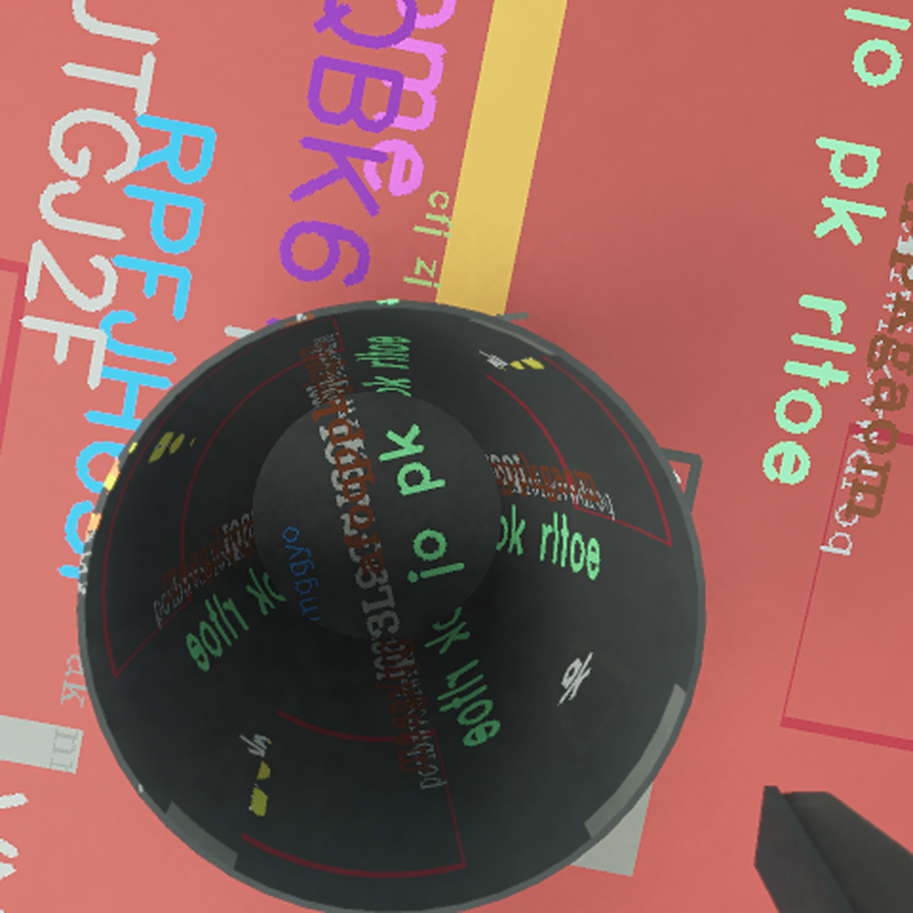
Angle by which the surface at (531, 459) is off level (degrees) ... 77°
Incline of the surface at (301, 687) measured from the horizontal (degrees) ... 78°
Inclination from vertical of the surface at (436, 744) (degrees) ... 8°
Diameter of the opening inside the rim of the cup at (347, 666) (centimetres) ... 9.1 cm
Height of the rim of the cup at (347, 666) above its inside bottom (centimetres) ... 10.7 cm
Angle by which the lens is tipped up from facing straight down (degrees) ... 7°
